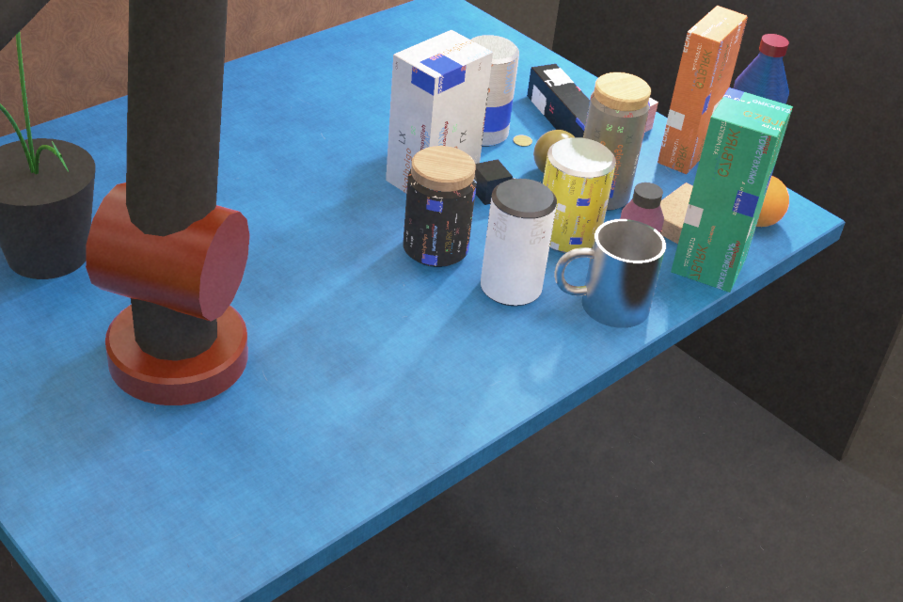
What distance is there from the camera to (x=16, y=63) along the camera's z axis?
1394 millimetres

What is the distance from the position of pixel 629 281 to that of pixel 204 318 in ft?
1.399

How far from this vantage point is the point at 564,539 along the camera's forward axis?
1822 millimetres

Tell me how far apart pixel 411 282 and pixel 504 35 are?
22.75 inches

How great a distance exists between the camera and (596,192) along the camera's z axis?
129.8 cm

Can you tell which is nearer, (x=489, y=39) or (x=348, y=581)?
(x=489, y=39)

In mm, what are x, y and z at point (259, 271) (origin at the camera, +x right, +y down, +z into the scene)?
(-203, -31, 1284)

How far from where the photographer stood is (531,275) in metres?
1.248

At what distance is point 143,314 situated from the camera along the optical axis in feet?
3.587

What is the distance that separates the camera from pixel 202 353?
1.131m

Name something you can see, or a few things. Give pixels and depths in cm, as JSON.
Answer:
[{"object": "mug", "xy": [616, 278], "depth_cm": 122.4}, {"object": "jar", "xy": [439, 206], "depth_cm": 125.5}]

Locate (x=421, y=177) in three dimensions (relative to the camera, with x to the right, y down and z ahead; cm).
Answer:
(-3.0, -12.7, 124.5)

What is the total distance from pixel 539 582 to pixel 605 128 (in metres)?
0.727

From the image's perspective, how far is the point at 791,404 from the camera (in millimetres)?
2024

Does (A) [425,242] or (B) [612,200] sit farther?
(B) [612,200]

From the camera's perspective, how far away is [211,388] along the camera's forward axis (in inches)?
44.26

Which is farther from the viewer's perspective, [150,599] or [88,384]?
[88,384]

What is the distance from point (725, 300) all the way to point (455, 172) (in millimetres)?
331
